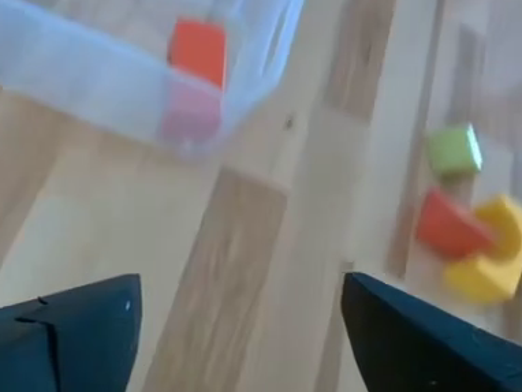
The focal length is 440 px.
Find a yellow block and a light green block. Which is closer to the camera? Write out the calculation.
Yellow block: pixel (483, 276), depth: about 26.4 cm
Light green block: pixel (452, 144), depth: about 30.8 cm
Comparison: 26.4 < 30.8
Closer: yellow block
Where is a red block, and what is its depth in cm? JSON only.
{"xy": [455, 235], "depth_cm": 27.1}
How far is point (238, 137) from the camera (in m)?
0.279
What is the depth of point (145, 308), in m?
0.233
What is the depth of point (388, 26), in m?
0.346
